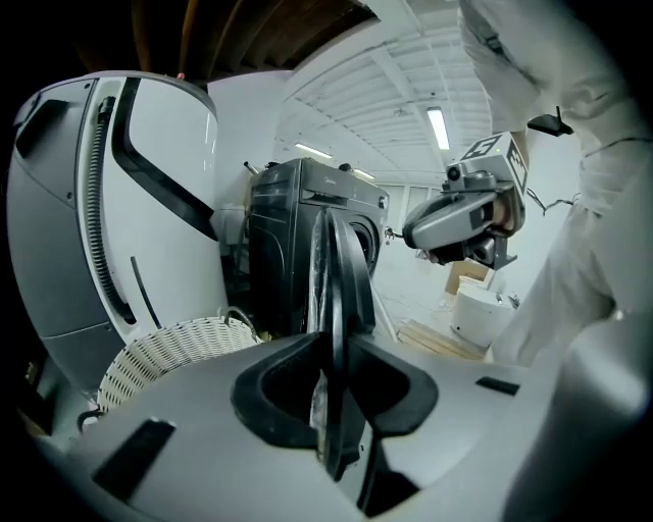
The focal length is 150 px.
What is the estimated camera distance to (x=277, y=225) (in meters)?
0.520

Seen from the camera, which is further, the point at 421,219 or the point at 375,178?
the point at 375,178

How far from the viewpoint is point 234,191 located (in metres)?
1.375

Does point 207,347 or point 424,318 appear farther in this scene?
point 424,318

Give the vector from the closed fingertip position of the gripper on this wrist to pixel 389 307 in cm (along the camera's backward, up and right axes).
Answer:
(-174.3, -56.9, 76.3)

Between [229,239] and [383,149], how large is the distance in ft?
13.320

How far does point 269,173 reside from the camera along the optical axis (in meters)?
0.532

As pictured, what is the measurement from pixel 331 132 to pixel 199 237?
3826 mm

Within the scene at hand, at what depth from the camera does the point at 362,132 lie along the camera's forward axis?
2731 mm

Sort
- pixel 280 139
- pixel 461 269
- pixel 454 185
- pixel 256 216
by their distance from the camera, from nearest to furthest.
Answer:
pixel 454 185 → pixel 256 216 → pixel 461 269 → pixel 280 139

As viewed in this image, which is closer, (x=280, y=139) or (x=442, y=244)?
(x=442, y=244)

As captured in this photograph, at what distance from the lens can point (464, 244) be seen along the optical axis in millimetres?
147

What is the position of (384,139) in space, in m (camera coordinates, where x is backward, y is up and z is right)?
(-2.839, 2.704, 1.237)

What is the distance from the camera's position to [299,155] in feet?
12.744

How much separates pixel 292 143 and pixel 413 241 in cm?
477.3

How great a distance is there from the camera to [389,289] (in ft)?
7.585

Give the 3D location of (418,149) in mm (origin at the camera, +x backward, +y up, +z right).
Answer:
(-2828, 2555, 2083)

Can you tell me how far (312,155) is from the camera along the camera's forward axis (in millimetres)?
3995

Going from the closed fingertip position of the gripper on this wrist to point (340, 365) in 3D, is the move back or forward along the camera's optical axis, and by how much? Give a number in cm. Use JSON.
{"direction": "back", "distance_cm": 1.9}

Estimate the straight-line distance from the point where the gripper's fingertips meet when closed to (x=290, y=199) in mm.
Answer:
422

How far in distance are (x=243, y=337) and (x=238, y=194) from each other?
157.7 centimetres

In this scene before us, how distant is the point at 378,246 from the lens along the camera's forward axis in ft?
2.728

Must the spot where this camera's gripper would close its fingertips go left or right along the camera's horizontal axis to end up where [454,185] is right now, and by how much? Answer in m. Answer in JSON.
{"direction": "right", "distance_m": 0.153}

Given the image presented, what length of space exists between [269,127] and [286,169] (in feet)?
5.545

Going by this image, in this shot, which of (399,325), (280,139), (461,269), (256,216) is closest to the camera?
(256,216)

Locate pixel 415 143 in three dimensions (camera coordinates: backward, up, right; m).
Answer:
(-2.632, 2.541, 1.895)

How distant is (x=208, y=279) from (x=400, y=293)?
240.5cm
